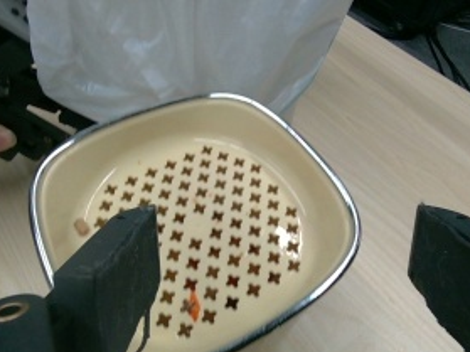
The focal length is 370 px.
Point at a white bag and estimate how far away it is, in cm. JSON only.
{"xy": [132, 54], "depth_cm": 20.5}
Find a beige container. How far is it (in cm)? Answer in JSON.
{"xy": [204, 157], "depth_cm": 23.1}
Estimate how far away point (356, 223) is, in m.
0.178
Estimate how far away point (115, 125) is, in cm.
20.6
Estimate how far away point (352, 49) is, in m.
0.497
